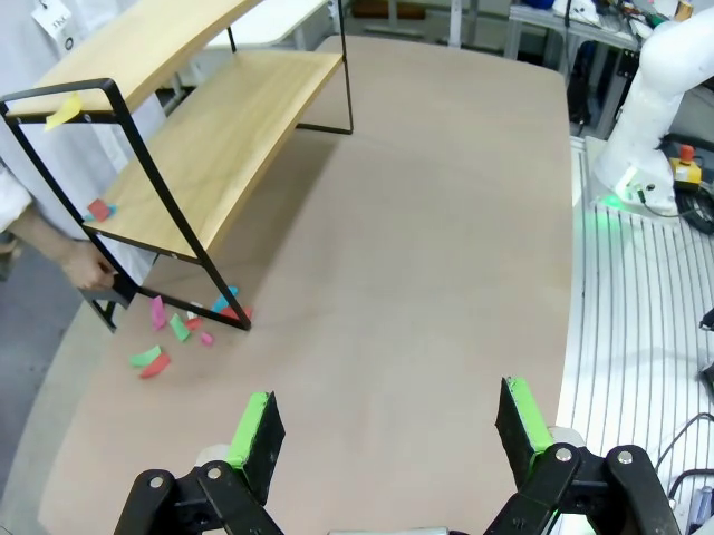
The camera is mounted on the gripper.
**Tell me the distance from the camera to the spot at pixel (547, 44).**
About 202.0cm

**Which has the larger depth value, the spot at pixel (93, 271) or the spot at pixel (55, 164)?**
The spot at pixel (93, 271)

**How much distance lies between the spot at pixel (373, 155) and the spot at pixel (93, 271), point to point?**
About 55.2cm

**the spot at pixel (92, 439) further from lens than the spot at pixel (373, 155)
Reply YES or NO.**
NO

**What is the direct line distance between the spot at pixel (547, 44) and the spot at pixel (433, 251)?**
About 226.1cm

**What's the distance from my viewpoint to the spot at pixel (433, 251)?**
About 55.3cm

